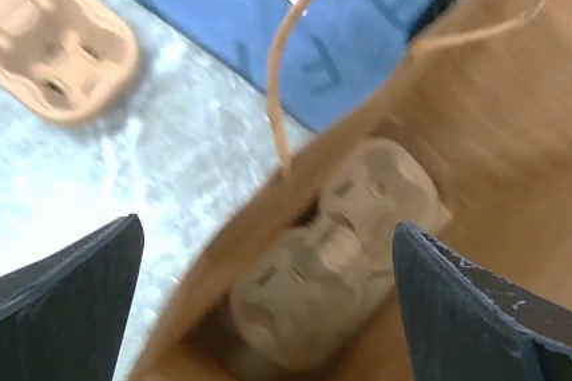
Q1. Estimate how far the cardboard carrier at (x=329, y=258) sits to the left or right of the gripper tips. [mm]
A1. 41 right

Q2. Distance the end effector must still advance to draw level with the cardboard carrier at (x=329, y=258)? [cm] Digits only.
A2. 14.8

